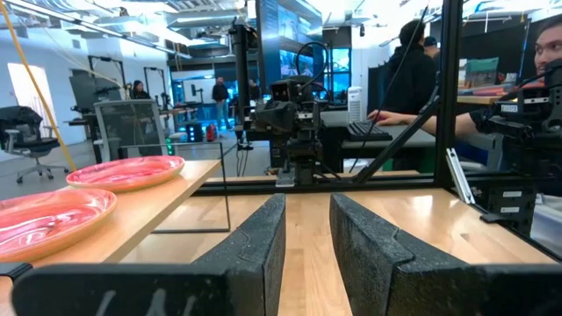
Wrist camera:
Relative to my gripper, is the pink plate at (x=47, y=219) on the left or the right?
Left for the pink plate at (x=47, y=219).
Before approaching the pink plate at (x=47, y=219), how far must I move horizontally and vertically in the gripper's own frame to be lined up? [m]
It's 0.257 m to the left and 0.104 m down in the gripper's frame.
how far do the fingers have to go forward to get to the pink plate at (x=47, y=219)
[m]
About 0.158 m, forward only.
